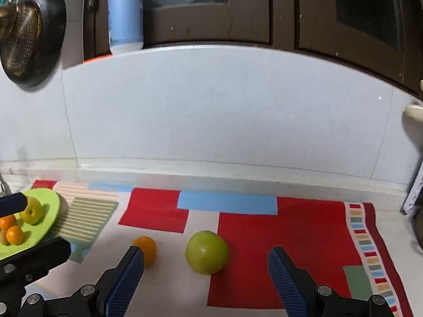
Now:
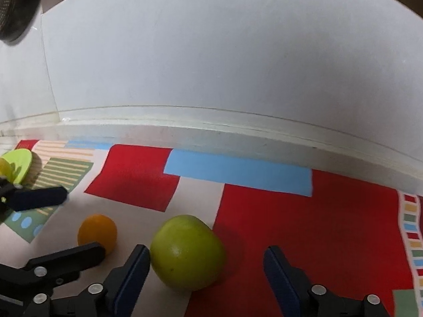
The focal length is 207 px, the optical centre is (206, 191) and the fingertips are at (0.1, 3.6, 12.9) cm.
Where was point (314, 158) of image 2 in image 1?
[277, 189]
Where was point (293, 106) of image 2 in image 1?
[261, 156]
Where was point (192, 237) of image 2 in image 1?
[212, 239]
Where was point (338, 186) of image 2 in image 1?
[296, 205]
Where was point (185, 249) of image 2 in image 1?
[209, 249]
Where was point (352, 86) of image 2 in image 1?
[302, 137]
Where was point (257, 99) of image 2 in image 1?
[236, 153]
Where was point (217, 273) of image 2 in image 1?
[224, 263]
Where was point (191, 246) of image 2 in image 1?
[212, 244]
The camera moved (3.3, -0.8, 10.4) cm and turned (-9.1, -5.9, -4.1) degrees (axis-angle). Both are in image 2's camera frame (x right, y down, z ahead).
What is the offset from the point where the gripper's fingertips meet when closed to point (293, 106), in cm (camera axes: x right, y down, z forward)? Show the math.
In image 1: (261, 156)
Lens distortion: too large to triangulate
Estimated depth ≈ 19.1 cm
Right of the camera ≈ 9.2 cm
Down from the camera ≈ -9.0 cm
Offset = (right, down, depth) - fingertips = (9.2, -9.0, 19.1) - (0.1, 3.6, 12.9) = (9.1, -12.6, 6.2) cm
Is that point where the fingertips would close? no
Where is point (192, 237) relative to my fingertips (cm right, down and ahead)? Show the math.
In image 1: (212, 239)
Lens distortion: small
Corrected for the turn = (212, 239) rotated by (9.1, 5.9, 4.1) degrees = (231, 207)
Shift in x = 231 - 192 = 39 px
Pixels from centre = 231 - 206 = 25 px
Depth = (focal length * move right - pixels from centre * move ahead) / shift = (207 * 3.3 - 25 * 10.4) / 39 = (683.1 - 260) / 39 = 423.1 / 39 = 10.8 cm
Right of the camera = (x - centre x) * depth / focal length = (192 - 206) * 10.8 / 207 = -0.7 cm
Down from the camera = (y - centre y) * depth / focal length = (237 - 191) * 10.8 / 207 = 2.4 cm
Offset = (right, down, depth) - fingertips = (-0.7, 2.4, 10.8) - (0.1, 3.6, 12.9) = (-0.8, -1.2, -2.1) cm
Is that point where the fingertips would close? maybe
